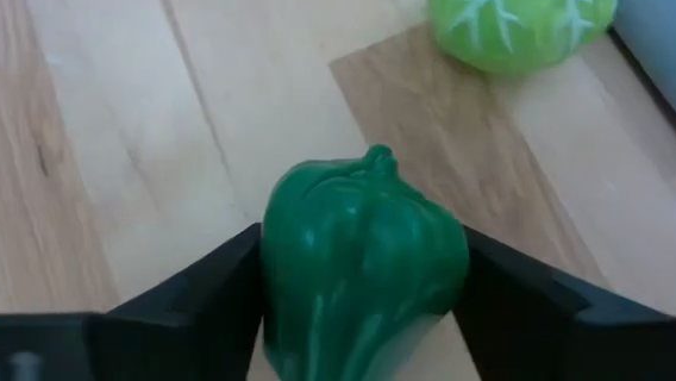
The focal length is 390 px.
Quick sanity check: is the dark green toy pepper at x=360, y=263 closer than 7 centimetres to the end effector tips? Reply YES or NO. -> YES
